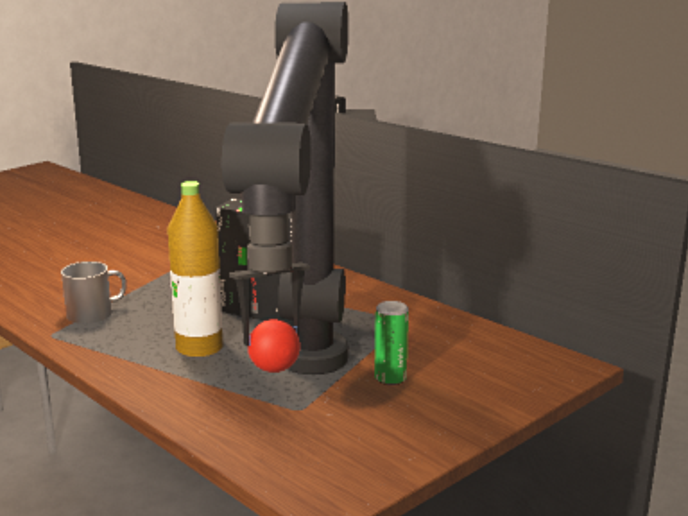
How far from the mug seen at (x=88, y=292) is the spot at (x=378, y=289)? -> In the real scene, the spot at (x=378, y=289) and the mug seen at (x=88, y=292) are separated by 60 cm, point to point.
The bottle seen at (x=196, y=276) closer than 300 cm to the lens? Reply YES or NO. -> YES
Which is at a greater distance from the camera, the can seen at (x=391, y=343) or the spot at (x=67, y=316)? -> Comparing how far the can seen at (x=391, y=343) and the spot at (x=67, y=316) are from the camera, the farther is the spot at (x=67, y=316).
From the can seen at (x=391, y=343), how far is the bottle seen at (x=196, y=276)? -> distance from the can seen at (x=391, y=343) to the bottle seen at (x=196, y=276) is roughly 35 cm
